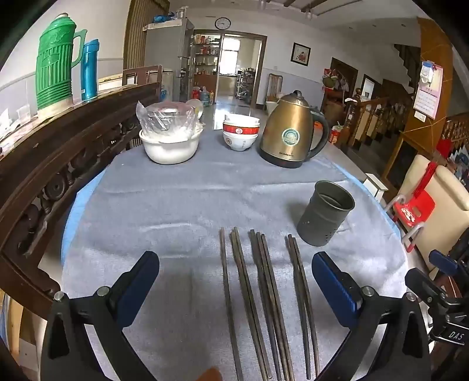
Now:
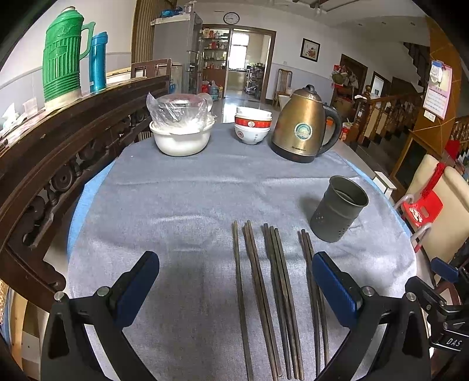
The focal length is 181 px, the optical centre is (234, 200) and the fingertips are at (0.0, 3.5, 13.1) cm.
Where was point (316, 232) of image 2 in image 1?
[303, 236]
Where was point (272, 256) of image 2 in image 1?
[259, 261]
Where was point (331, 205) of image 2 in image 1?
[317, 210]
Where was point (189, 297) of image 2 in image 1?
[178, 302]
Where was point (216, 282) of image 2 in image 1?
[204, 287]
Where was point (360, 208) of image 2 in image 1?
[347, 212]
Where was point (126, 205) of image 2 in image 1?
[117, 213]
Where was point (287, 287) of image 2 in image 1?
[274, 291]
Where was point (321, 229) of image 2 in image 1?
[308, 234]
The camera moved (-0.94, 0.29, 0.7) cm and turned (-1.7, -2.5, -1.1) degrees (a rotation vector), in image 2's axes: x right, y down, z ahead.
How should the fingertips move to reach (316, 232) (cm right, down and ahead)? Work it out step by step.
Match in image 1: (303, 236)
Lens distortion: small
Corrected for the turn = (303, 236) rotated by (1.7, 2.5, 1.1) degrees = (311, 232)
Disparity in x = 311 − 316 = -5 px, too small to triangulate
Depth ≈ 29.8 cm
Right of the camera ≈ 14.9 cm
Down from the camera ≈ 5.7 cm
From the fingertips = (right, down, depth) − fingertips = (14.9, 5.7, 29.8) − (0.0, 3.5, 13.1) = (14.9, 2.2, 16.7) cm
Between the fingers? no
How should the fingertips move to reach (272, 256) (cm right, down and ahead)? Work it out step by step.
Match in image 1: (259, 261)
Lens distortion: small
Corrected for the turn = (259, 261) rotated by (1.7, 2.5, 1.1) degrees = (266, 256)
Disparity in x = 266 − 272 = -6 px, too small to triangulate
Depth ≈ 25.3 cm
Right of the camera ≈ 5.7 cm
Down from the camera ≈ 8.2 cm
From the fingertips = (right, down, depth) − fingertips = (5.7, 8.2, 25.3) − (0.0, 3.5, 13.1) = (5.7, 4.7, 12.2) cm
Between the fingers? no
